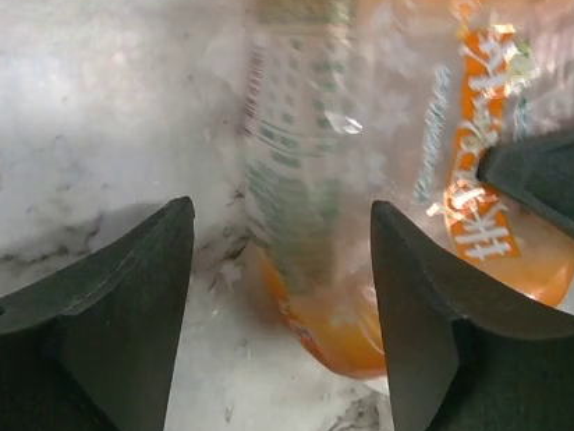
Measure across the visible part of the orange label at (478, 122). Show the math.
Physical span ≈ 6.9 cm
Opposite edges: (476, 31), (483, 261)
Apparent span = √((483 - 476)² + (261 - 31)²) = 230 px
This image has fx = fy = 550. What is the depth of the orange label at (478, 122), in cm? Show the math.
Depth = focal length · physical span / apparent span = 550 · 6.9 / 230 = 16.5 cm
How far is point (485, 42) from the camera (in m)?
0.156
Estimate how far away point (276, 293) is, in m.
0.164
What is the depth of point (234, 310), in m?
0.170
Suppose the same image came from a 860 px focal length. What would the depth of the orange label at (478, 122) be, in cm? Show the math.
Depth = focal length · physical span / apparent span = 860 · 6.9 / 230 = 25.8 cm
